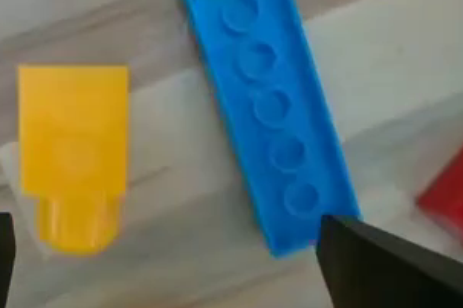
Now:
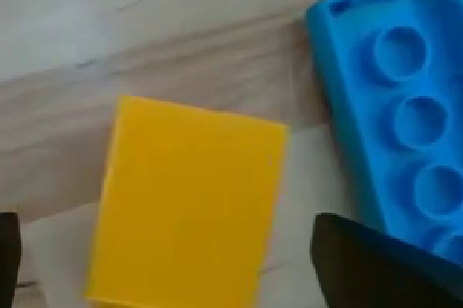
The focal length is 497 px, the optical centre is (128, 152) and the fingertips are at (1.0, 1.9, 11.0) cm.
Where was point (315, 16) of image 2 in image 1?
out of view
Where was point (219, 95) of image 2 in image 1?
[125, 48]
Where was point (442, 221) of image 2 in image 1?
[276, 128]
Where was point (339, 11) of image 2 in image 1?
out of view
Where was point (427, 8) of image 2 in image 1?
out of view
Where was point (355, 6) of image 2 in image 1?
out of view
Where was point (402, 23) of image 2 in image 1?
out of view
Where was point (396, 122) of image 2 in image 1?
[241, 61]
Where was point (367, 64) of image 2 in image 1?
[221, 21]
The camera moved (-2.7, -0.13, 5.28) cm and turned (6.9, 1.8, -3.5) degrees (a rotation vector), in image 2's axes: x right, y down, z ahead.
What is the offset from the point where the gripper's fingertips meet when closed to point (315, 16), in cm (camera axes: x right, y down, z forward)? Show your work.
Match in image 1: out of view, so can't triangulate
Depth by eye ≈ 11.3 cm
Right of the camera = (x − centre x) × depth / focal length = (315 − 128) × 11.3 / 497 = 4.3 cm
Down from the camera = (y − centre y) × depth / focal length = (16 − 152) × 11.3 / 497 = -3.1 cm
Offset = (right, down, depth) − fingertips = (4.3, -3.1, 11.3) − (1.0, 1.9, 11.0) = (3.3, -5.0, 0.3) cm
Would the fingertips close on that exact spot? no
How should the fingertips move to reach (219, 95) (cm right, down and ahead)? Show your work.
Match in image 1: (125, 48)
Lens distortion: small
Corrected for the turn = (125, 48) rotated by (-6.9, -1.8, 3.5) degrees = (114, 109)
Parallax in x = 114 − 219 = -105 px
Pixels from centre = 114 − 128 = -14 px
Depth = (focal length × move right − pixels from centre × move ahead) / parallax = (497 × (-2.7) − (-14) × 5.28) / (-105) = (-1341.9 − (-73.92)) / (-105) = -1267.98 / (-105) = 12.1 cm
Right of the camera = (x − centre x) × depth / focal length = (219 − 128) × 12.1 / 497 = 2.2 cm
Down from the camera = (y − centre y) × depth / focal length = (95 − 152) × 12.1 / 497 = -1.4 cm
Offset = (right, down, depth) − fingertips = (2.2, -1.4, 12.1) − (1.0, 1.9, 11.0) = (1.2, -3.3, 1.1) cm
Would the fingertips close on that exact spot? no
